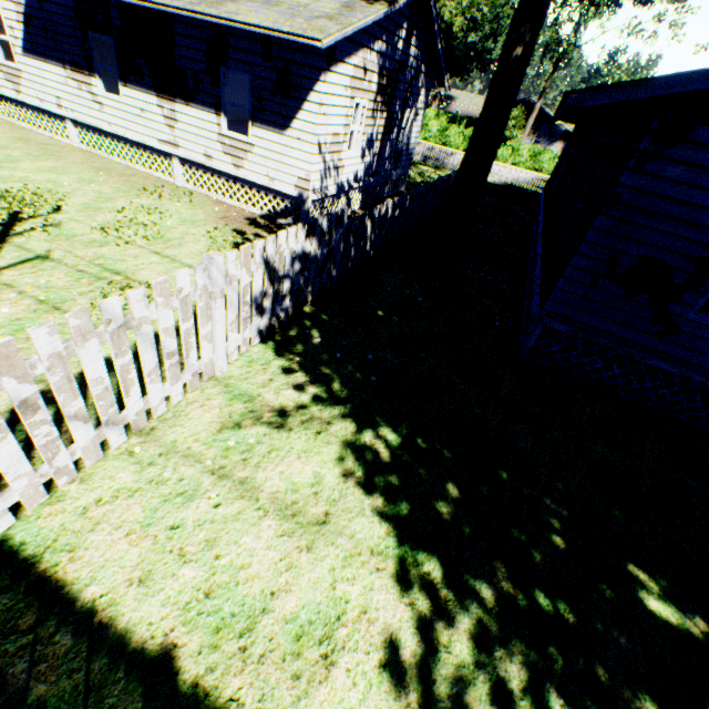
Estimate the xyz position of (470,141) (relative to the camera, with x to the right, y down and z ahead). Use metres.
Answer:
(3.08, -5.68, 9.45)

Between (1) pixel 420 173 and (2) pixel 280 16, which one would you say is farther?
(1) pixel 420 173

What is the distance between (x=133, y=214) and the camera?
9641mm

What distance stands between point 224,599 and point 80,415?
2.29 meters

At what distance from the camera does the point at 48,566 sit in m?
3.25

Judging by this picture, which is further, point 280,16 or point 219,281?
point 280,16

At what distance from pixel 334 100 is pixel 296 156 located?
1.74 m

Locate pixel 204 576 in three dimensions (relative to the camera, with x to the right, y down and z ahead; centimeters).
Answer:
(-145, 215, 343)

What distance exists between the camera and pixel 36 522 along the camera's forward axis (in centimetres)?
351

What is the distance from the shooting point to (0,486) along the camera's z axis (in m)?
3.70

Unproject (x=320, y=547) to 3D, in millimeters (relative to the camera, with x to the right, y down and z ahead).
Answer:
(-367, 2098, 3848)

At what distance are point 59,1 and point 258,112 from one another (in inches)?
293

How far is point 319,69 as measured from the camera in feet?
28.5

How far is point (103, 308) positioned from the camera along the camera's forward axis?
10.9 feet

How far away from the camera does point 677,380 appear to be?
6758mm

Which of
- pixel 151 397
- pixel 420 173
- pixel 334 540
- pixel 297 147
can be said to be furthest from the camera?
pixel 420 173

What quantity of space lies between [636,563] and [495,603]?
215 centimetres

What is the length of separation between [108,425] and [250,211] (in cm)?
942

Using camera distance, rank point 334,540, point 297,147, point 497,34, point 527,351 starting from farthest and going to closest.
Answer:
point 497,34 > point 297,147 > point 527,351 > point 334,540

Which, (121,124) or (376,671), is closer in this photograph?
(376,671)

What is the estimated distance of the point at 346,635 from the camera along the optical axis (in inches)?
129

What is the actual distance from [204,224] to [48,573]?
29.8 feet

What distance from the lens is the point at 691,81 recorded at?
4488 mm
